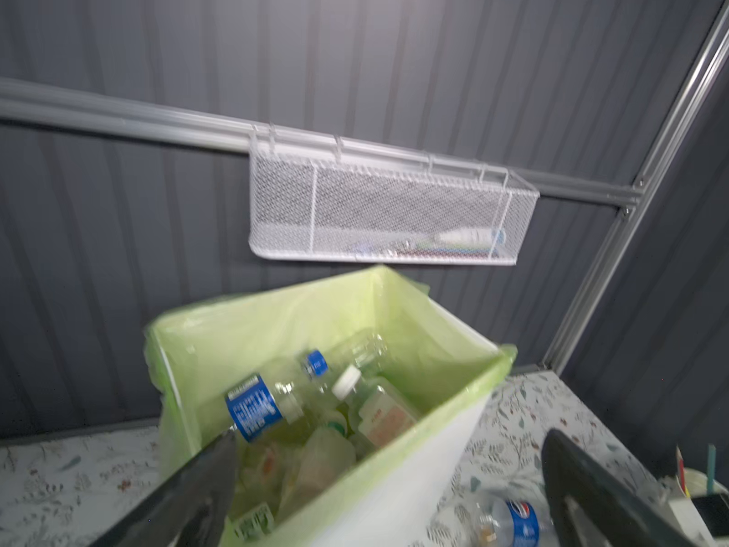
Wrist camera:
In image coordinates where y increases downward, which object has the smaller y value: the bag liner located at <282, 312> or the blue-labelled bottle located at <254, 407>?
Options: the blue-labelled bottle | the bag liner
the bag liner
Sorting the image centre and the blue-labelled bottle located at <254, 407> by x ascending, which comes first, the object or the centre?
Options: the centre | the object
the object
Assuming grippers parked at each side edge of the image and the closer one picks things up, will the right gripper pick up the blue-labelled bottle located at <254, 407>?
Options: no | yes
no
